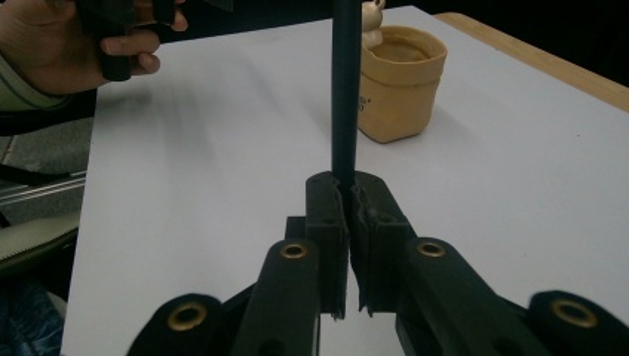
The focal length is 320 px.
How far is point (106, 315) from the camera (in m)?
0.182
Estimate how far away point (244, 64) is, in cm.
40.9
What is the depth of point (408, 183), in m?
0.255
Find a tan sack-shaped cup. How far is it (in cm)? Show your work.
Location: (384, 104)
Endpoints: (399, 138), (405, 27)
Size in pixels = sqrt((405 - 399)**2 + (138 - 27)**2) = 111 px
True size ~ 10.0 cm
Distance from the camera = focal length * true size / size in pixels = 320 * 10.0 / 111 = 28.8 cm
